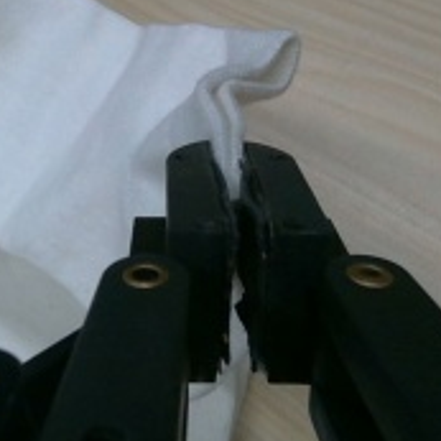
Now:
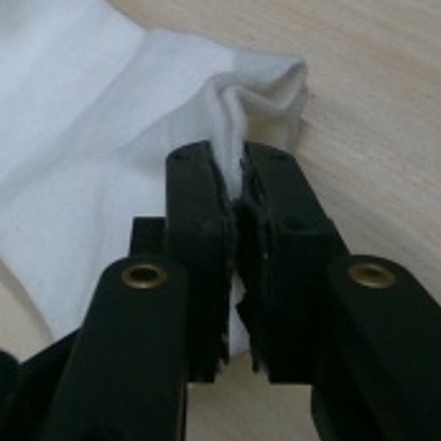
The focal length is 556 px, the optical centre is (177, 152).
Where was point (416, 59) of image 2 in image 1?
hidden
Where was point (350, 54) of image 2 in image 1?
hidden
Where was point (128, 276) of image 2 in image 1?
on the gripper
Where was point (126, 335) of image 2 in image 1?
on the gripper
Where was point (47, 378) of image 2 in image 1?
on the gripper
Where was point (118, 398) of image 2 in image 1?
on the gripper
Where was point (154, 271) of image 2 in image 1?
on the gripper
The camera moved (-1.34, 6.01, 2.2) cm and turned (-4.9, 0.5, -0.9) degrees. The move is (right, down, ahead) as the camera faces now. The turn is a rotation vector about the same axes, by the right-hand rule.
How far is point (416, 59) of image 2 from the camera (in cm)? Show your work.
Same point in image 1: hidden, so can't triangulate
Estimated depth ≈ 15.4 cm
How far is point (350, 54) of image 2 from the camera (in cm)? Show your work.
Same point in image 1: hidden, so can't triangulate
Estimated depth ≈ 16.0 cm
